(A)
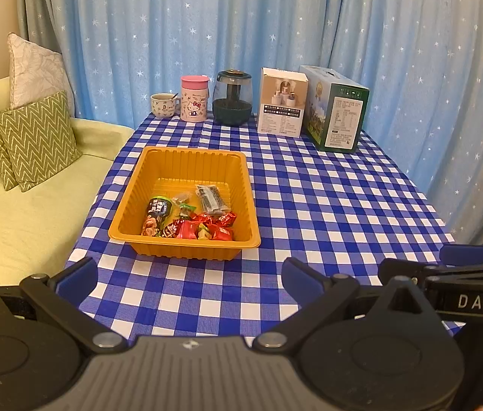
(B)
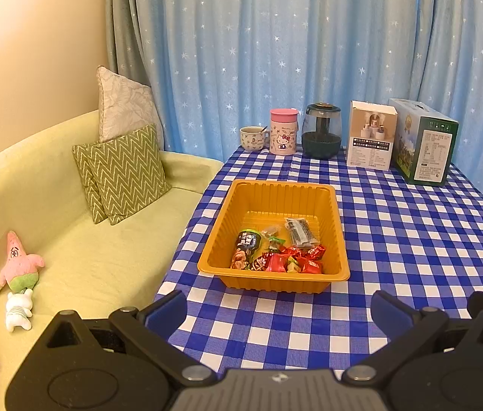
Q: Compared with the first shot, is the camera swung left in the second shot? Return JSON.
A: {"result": "yes"}
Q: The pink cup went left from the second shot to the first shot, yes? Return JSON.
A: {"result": "yes"}
